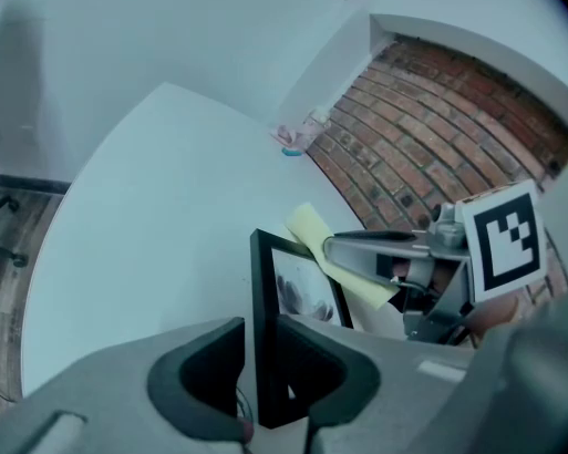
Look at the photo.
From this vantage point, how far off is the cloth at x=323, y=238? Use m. Around 0.191 metres.
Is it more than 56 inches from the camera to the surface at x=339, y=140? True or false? False.
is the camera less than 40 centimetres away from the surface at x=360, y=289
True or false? True.
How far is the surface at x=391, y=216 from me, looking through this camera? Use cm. Around 45.5 centimetres.
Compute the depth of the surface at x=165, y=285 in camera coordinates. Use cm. Around 8.4 centimetres.
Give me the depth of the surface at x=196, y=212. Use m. Around 0.137 metres.
